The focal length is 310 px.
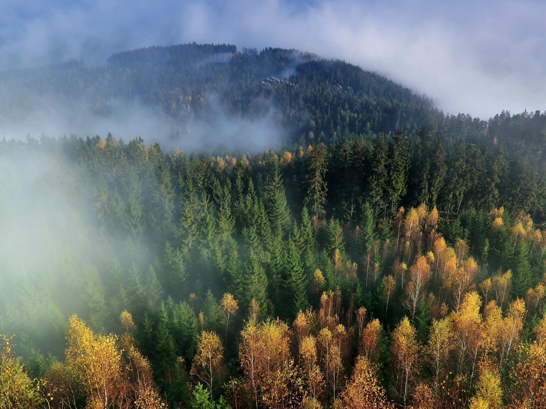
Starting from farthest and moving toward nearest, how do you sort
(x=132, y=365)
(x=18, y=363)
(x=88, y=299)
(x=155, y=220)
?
(x=155, y=220), (x=88, y=299), (x=132, y=365), (x=18, y=363)

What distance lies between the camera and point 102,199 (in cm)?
7647

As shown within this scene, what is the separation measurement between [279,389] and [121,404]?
1299cm

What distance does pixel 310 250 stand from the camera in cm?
5376

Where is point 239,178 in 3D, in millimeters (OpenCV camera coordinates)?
(-8343, -6370, 76539)

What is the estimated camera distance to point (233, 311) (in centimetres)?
4520

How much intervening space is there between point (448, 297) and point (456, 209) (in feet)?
94.9

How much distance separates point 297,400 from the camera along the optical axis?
99.8ft

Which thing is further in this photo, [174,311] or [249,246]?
[249,246]

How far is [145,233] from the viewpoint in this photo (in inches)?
2776

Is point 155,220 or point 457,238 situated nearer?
point 457,238

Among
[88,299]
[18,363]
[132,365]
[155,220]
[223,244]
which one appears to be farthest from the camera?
[155,220]

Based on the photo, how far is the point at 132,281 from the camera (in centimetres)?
5141

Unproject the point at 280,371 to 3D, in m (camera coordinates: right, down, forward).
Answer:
(0.72, 16.27, 29.97)

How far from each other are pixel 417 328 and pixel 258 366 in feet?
69.5

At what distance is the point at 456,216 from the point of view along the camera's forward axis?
216ft

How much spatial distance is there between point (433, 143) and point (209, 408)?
237 ft

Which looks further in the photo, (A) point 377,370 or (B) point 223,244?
(B) point 223,244

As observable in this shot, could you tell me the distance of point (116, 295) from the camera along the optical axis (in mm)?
52175

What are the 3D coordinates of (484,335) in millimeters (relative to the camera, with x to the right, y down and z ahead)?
(23813, 14827, 33848)

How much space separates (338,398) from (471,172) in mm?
58948

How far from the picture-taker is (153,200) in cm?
7025

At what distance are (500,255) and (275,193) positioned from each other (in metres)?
44.1
